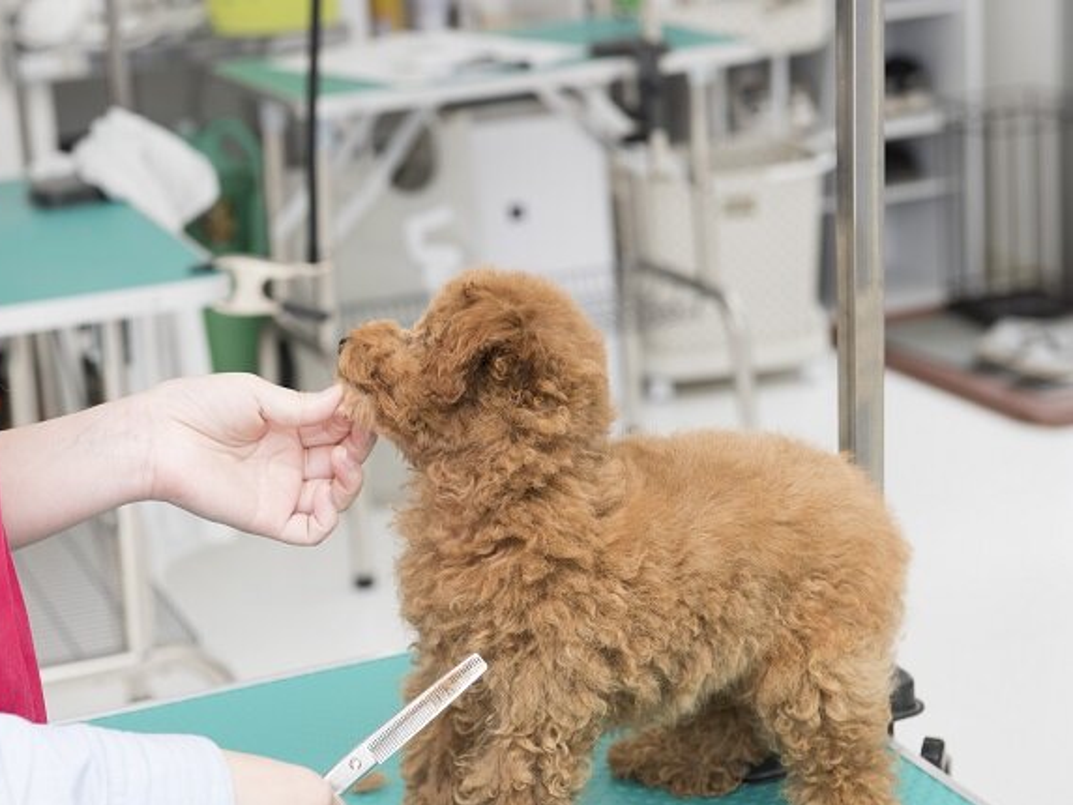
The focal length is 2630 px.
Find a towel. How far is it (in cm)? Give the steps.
Position in the image: (146, 169)
Endpoints: (87, 135), (212, 204)
Size in pixels = sqrt((212 - 87)^2 + (204 - 135)^2) = 143 px
Real size ≈ 18.0 cm
Distance = focal length * real size / size in pixels = 2630 * 18.0 / 143 = 331.0 cm
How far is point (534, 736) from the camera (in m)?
1.85
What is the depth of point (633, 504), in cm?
187.3
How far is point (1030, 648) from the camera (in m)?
3.31
